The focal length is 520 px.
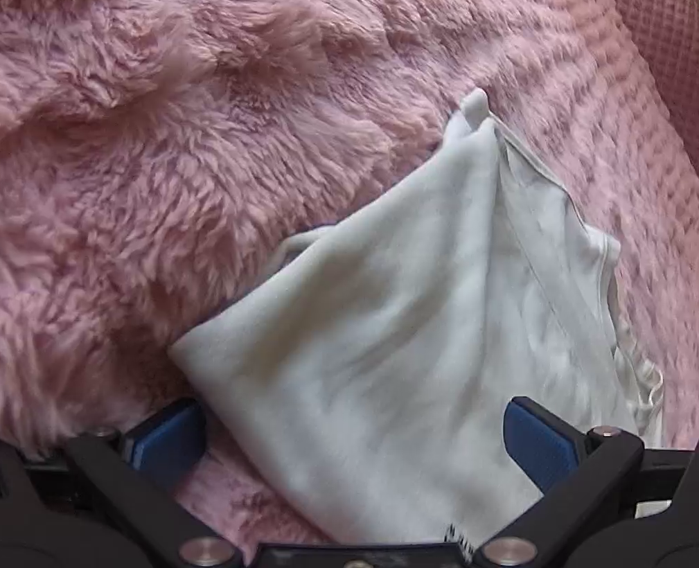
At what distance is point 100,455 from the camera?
8.3 centimetres

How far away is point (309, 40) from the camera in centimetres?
20.5

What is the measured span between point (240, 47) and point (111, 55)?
0.056 metres

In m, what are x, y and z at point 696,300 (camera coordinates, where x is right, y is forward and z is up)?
(0.991, 1.228, -0.053)

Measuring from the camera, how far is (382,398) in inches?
6.55

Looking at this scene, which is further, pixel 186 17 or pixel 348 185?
pixel 348 185

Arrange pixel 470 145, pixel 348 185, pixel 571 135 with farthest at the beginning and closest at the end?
1. pixel 571 135
2. pixel 470 145
3. pixel 348 185

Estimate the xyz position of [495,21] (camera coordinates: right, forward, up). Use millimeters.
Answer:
(149, 462, 268)

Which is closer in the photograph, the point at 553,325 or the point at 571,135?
the point at 553,325

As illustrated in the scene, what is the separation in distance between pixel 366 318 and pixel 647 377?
15.83 inches

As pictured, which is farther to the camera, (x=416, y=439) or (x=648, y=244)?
(x=648, y=244)

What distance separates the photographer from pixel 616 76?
4.261ft

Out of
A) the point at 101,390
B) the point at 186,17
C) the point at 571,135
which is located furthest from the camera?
the point at 571,135

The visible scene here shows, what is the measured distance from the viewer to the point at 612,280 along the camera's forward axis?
0.417 metres

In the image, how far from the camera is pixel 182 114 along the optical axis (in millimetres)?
152

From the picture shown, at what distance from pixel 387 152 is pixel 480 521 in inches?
6.35

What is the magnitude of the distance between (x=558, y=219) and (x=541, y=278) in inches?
3.43

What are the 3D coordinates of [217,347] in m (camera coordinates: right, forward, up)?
(-0.036, 0.135, -0.017)

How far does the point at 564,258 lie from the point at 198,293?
0.970ft

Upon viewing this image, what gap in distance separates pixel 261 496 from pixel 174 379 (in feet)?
0.144

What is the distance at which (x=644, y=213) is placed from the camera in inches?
33.95

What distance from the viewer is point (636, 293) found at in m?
0.536

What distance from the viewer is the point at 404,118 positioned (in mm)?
243
